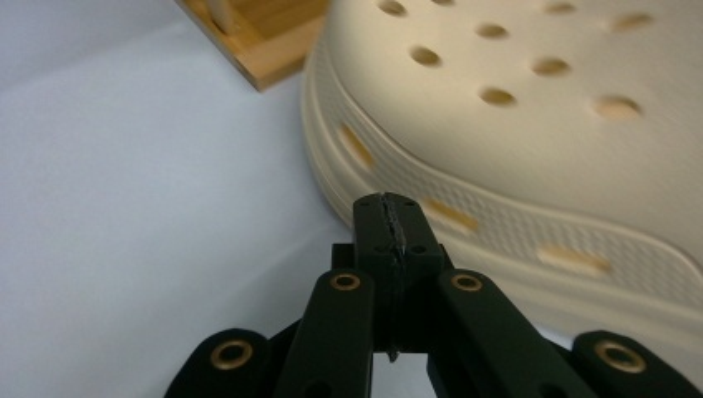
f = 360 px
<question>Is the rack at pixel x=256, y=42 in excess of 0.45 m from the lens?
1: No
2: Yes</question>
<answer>1: No</answer>
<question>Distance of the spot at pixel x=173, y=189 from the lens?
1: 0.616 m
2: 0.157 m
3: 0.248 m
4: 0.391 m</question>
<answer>2: 0.157 m</answer>
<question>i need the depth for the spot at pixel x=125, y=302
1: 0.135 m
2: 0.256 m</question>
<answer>1: 0.135 m</answer>
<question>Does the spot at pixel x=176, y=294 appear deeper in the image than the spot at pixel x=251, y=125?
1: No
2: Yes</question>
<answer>1: No</answer>
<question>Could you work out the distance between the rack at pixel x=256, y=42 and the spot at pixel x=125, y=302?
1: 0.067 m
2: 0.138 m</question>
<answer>2: 0.138 m</answer>
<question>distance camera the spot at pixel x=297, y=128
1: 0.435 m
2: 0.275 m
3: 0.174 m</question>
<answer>3: 0.174 m</answer>
